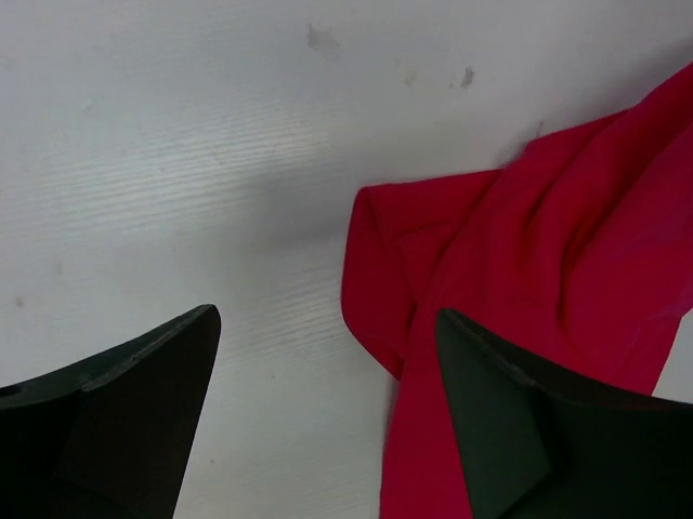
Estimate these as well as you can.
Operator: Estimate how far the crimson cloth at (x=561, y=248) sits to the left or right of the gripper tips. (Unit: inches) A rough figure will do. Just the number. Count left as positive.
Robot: -6
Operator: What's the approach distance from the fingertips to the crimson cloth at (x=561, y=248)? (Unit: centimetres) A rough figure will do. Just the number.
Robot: 9
